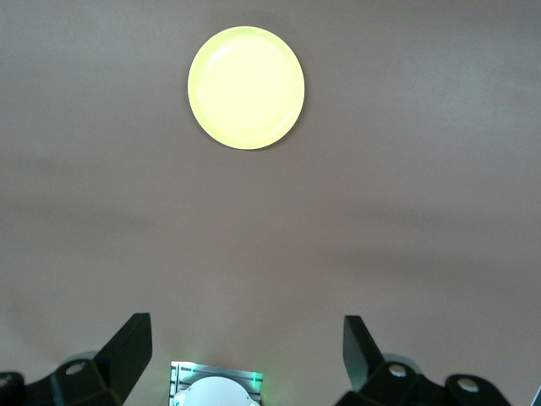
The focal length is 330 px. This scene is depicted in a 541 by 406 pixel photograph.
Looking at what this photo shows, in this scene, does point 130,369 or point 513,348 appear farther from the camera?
point 513,348

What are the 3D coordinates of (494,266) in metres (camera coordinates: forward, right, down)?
(0.604, 0.414, 0.115)

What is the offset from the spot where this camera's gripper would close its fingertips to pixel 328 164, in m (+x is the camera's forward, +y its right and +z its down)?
(0.398, 0.106, -0.128)

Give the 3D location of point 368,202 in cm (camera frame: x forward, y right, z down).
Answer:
(57.8, 16.9, -0.3)

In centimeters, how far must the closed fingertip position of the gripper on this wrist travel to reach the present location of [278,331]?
53.1

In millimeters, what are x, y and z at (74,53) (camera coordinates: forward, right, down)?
(524, -320, -244)

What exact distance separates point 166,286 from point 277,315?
227 millimetres

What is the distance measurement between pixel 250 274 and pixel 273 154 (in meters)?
0.23

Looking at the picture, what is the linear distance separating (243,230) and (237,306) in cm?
16.1

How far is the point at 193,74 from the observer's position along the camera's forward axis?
1.694ft

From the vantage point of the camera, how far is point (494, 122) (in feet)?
1.75

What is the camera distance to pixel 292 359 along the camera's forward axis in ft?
2.22

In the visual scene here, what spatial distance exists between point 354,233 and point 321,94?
24.9 centimetres

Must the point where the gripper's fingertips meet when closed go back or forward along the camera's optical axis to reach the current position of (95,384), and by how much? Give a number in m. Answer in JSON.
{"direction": "back", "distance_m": 0.064}

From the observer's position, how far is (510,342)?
64.7 centimetres

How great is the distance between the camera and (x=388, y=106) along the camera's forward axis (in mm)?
532

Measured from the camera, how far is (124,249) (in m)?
0.62

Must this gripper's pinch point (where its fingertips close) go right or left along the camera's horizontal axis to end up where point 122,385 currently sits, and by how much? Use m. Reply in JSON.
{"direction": "left", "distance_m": 0.045}

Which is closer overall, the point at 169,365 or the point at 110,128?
the point at 110,128

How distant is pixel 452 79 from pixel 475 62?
0.133ft

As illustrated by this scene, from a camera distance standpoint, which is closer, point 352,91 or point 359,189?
point 352,91

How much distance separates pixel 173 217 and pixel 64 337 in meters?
0.37

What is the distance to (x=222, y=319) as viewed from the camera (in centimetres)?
65.4

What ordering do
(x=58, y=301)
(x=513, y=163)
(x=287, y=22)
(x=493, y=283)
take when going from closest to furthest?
(x=287, y=22) → (x=513, y=163) → (x=493, y=283) → (x=58, y=301)

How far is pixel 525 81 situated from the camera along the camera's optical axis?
20.29 inches

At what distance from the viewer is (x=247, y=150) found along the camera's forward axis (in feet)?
1.83

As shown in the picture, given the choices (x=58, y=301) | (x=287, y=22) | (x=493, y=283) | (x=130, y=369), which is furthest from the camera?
(x=58, y=301)
